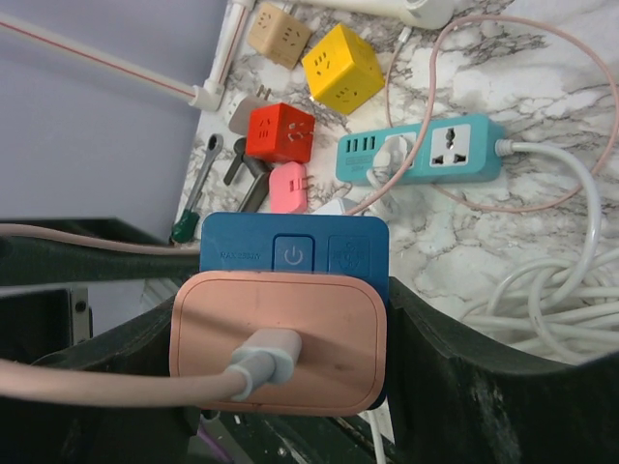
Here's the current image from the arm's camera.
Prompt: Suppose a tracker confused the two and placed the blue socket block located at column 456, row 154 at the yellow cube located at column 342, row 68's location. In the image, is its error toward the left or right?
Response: Left.

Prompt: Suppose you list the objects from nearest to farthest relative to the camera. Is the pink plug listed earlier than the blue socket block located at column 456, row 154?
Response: No.

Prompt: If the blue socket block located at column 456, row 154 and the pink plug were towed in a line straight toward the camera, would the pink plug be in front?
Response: No.

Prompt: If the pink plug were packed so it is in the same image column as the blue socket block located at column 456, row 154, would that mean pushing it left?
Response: No.

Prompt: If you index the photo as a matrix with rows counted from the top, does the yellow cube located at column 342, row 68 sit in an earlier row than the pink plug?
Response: Yes.

